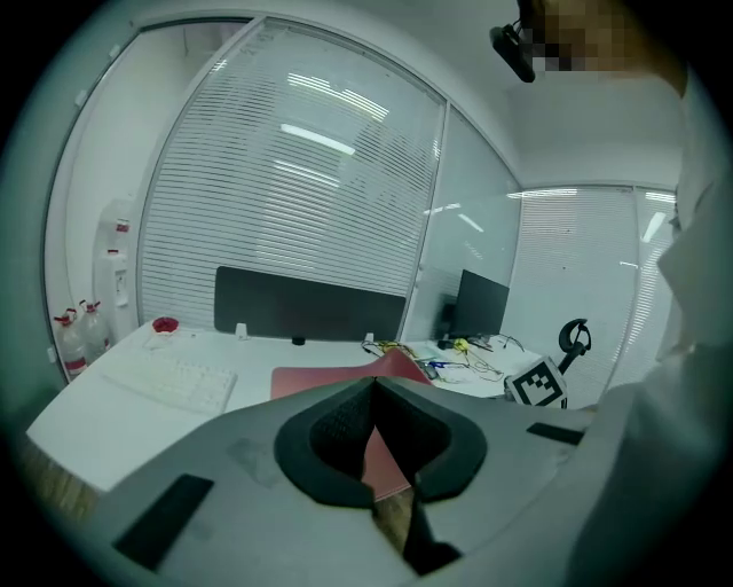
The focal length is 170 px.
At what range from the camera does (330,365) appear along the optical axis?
21.33 inches

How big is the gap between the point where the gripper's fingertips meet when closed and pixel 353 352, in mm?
591

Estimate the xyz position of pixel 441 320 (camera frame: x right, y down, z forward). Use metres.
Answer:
(0.460, 0.176, 1.048)

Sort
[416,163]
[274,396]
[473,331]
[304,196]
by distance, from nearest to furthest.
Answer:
[274,396] → [304,196] → [416,163] → [473,331]

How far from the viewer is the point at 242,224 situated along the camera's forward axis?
1.629 ft

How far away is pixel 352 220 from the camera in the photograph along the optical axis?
677mm

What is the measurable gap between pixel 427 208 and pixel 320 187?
55.4 cm

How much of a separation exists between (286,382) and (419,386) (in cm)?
44.0

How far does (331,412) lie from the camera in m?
0.07

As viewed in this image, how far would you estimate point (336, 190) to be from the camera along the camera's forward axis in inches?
24.41

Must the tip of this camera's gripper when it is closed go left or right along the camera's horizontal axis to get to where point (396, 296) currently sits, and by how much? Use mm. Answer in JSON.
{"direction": "right", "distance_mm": 120}

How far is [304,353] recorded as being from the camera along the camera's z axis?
56.8 cm

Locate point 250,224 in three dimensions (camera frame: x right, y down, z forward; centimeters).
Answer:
(-41.5, -24.0, 51.0)

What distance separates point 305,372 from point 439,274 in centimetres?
84.1

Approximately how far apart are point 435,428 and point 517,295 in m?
1.92

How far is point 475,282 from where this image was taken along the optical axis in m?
0.89

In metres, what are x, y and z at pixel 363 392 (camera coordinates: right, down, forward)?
(-0.003, 0.058, 0.092)

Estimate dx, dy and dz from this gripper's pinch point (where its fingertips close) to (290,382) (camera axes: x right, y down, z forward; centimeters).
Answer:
(-21.9, 18.6, 29.8)

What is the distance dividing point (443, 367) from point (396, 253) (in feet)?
1.77

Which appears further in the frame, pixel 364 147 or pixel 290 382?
pixel 364 147

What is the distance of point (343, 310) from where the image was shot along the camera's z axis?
2.274ft

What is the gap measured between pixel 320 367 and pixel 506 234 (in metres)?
1.75

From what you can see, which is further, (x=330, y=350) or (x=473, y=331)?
(x=473, y=331)

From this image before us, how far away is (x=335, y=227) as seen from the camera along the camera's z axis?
0.65 m

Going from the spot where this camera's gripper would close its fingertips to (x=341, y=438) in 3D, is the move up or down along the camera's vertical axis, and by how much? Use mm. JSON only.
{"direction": "down", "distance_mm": 20}

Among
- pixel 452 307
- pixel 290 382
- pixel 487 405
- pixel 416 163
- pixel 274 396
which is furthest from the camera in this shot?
pixel 452 307

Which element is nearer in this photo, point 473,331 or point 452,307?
point 473,331
